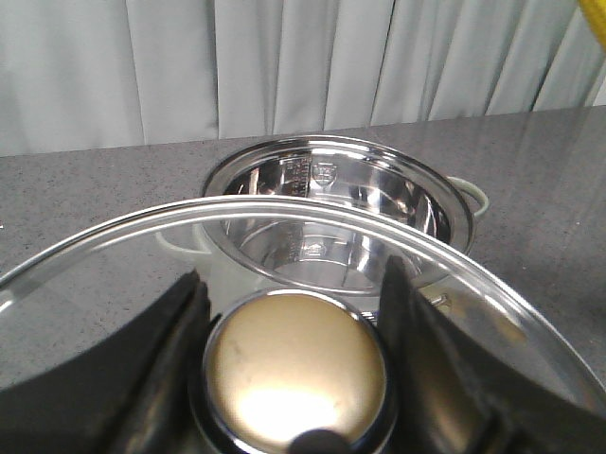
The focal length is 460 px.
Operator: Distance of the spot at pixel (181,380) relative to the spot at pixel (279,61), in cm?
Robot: approx. 68.6cm
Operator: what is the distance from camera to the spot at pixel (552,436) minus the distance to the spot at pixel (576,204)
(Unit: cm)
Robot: approx. -62.8cm
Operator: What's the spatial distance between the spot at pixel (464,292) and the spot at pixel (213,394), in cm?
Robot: approx. 11.7cm
